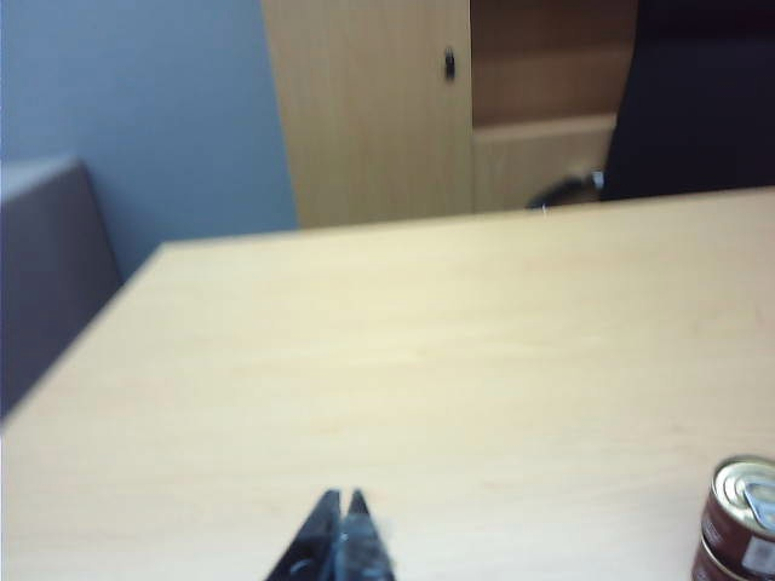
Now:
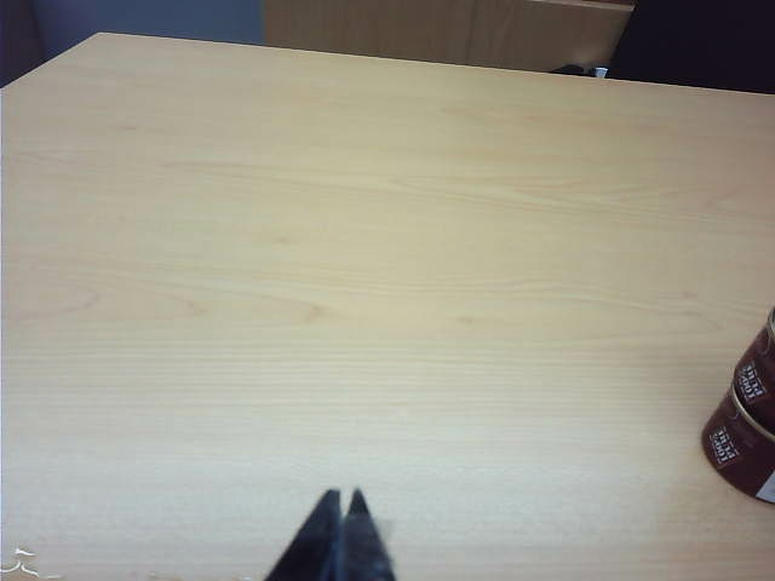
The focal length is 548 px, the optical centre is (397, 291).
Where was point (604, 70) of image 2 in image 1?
[601, 175]
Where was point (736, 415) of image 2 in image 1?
[707, 557]
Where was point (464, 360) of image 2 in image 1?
[488, 525]
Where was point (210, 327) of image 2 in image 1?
[284, 524]
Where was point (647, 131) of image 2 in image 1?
[634, 258]
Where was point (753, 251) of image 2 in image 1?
[735, 372]
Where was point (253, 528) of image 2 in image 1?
out of view
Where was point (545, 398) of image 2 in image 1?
[557, 553]
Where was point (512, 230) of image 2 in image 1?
[520, 387]
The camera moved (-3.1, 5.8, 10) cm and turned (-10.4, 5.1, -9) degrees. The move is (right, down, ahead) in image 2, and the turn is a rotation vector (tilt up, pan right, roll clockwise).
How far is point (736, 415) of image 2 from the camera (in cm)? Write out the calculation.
Same point in image 1: (707, 557)
Lens distortion: small
With the camera's turn undone = (707, 557) rotated by (10.4, -5.1, 9) degrees = (594, 471)
Shift in x = 594 - 736 = -142 px
Pixels from centre = 594 - 397 = 197 px
Depth = (focal length * move right - pixels from centre * move ahead) / shift = (548 * (-3.1) - 197 * 10) / (-142) = (-1698.8 - 1970) / (-142) = -3668.8 / (-142) = 25.8 cm
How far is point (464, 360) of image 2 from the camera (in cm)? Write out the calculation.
Same point in image 1: (488, 525)
Lens distortion: small
With the camera's turn undone = (488, 525) rotated by (10.4, -5.1, 9) degrees = (407, 420)
Shift in y = 420 - 360 = 60 px
Pixels from centre = 420 - 291 = 129 px
Depth = (focal length * move down - pixels from centre * move ahead) / shift = (548 * 5.8 - 129 * 10) / 60 = (3178.4 - 1290) / 60 = 1888.4 / 60 = 31.5 cm
